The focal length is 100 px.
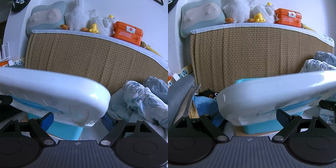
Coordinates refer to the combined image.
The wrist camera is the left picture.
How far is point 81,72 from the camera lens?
534 mm

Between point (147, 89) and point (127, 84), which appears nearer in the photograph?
point (147, 89)

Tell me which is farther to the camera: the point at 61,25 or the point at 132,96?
the point at 61,25

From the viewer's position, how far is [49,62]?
1.799 ft

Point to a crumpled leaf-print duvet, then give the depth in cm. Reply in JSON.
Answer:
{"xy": [147, 103], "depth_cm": 26.0}

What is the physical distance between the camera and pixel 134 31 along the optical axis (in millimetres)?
482

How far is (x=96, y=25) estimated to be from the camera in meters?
0.52

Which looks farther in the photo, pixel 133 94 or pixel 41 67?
pixel 41 67

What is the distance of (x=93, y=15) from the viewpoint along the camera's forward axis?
53.9 cm

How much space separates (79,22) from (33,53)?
358mm

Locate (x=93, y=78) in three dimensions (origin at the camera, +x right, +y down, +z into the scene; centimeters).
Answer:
(5.1, -3.2, 52.8)

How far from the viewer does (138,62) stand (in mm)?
510

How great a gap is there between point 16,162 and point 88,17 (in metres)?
0.71

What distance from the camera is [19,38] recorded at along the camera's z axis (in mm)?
550

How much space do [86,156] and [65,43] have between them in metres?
0.56

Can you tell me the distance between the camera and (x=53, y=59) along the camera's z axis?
542 mm

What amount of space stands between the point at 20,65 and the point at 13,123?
63.5 cm

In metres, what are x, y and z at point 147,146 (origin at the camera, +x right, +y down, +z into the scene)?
(0.044, 0.040, 0.044)
